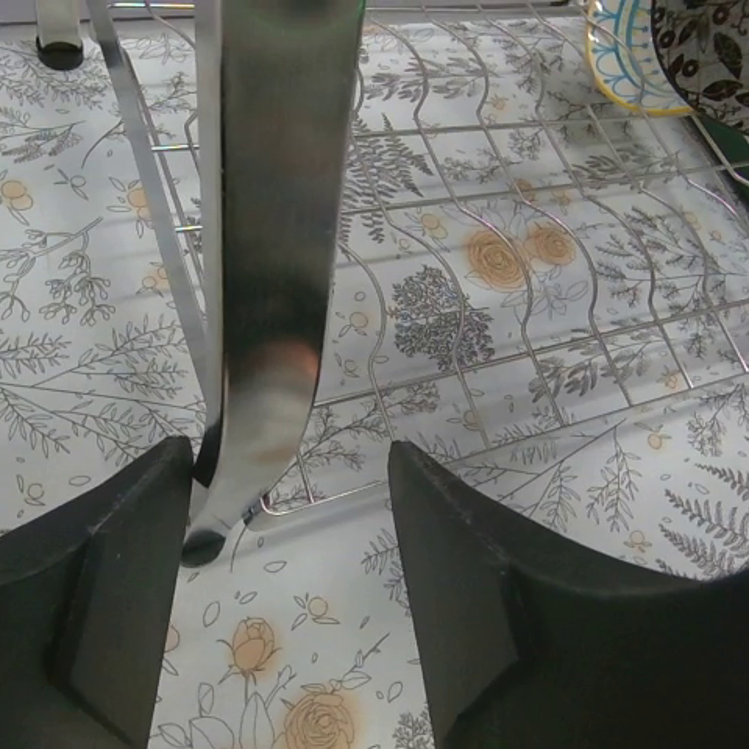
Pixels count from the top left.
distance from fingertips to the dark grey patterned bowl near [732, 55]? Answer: The fingertips are 283 millimetres from the dark grey patterned bowl.
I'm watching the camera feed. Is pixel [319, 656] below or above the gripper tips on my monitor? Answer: Pixel [319, 656] appears below the gripper tips in the frame.
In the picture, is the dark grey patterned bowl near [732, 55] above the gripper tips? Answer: Yes.
